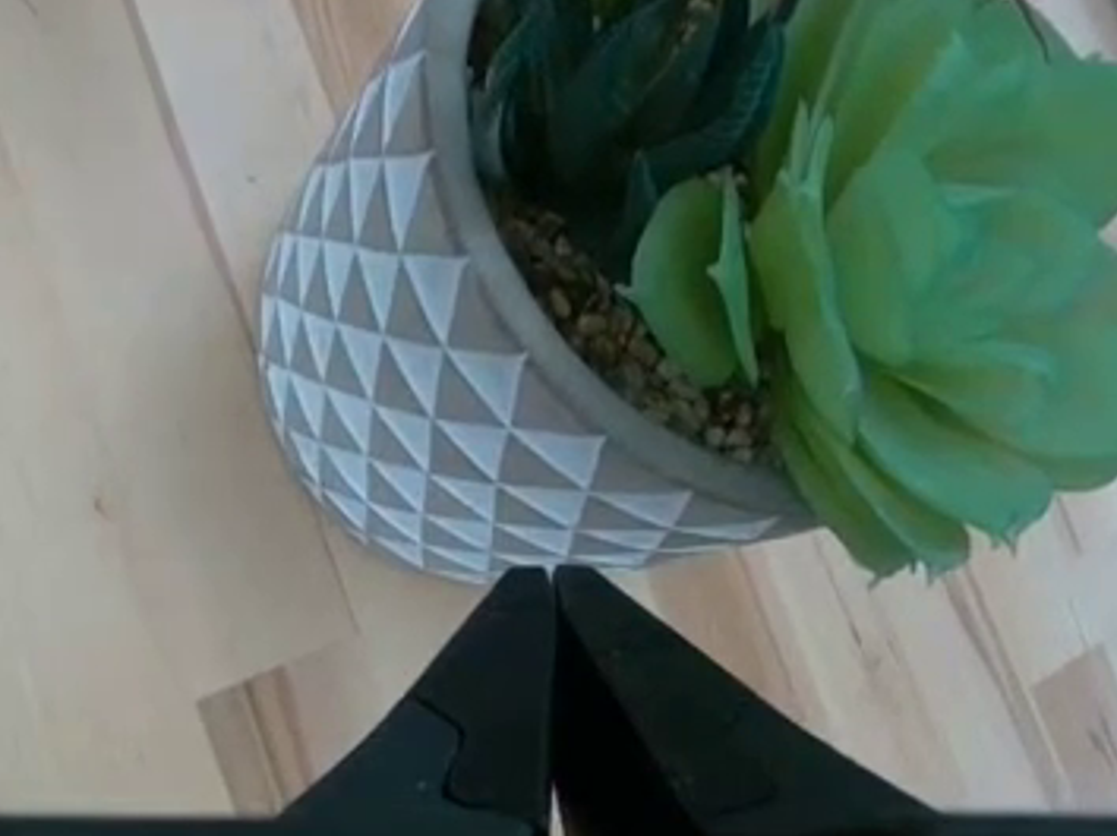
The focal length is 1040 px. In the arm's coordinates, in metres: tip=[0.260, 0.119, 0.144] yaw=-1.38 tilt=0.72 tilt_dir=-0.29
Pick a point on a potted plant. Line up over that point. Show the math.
Potted plant: at (705, 301)
Where the gripper would land: (255, 676)
Error right in the image ≈ 0.029 m
Error up in the image ≈ 0.044 m
Image right, in the arm's axes = (cos(yaw), sin(yaw)) = (cos(-1.38), sin(-1.38)) = (0.190, -0.982)
Image up, in the arm's axes = (-sin(yaw), cos(yaw)) = (0.982, 0.190)
Move = error right · image right + error up · image up = 0.029 · (0.190, -0.982) + 0.044 · (0.982, 0.190) = (0.049, -0.020) m
New position = tip + move = (0.260, 0.119) + (0.049, -0.020) = (0.309, 0.099) m
Length of the move = √(0.049² + (-0.020)²) = 0.053 m
Lined up before moving (within 0.02 m)? 0.053 ≥ 0.02, so no
